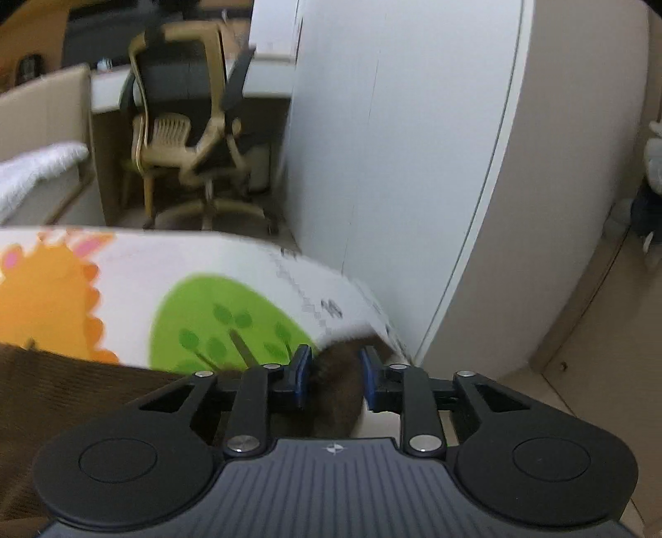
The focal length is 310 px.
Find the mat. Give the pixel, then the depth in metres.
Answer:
[207,265], 0.263 metres

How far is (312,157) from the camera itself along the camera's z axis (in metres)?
1.023

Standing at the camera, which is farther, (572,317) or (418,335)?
(572,317)

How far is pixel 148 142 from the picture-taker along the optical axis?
931 millimetres

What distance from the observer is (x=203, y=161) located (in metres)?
0.914

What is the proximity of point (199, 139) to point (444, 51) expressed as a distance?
0.836 meters

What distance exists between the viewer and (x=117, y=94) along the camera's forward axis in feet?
2.786

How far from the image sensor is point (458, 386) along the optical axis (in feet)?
0.264

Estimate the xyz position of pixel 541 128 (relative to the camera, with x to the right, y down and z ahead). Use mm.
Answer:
(280, -210, 316)

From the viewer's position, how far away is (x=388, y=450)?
0.185ft

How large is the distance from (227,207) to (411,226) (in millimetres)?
972

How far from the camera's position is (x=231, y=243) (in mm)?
305

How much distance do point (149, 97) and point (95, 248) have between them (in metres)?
1.059

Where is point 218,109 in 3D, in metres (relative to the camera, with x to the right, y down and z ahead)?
(-0.371, -0.545, 0.817)

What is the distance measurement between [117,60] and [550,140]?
169.0cm

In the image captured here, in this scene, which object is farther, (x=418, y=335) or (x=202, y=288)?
(x=418, y=335)

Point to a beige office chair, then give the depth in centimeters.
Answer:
(186, 137), 88.1 centimeters

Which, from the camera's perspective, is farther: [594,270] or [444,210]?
[594,270]

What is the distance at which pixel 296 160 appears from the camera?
119.2 cm

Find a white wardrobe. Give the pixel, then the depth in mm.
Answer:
(414, 166), 507 mm

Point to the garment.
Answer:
(62, 385)
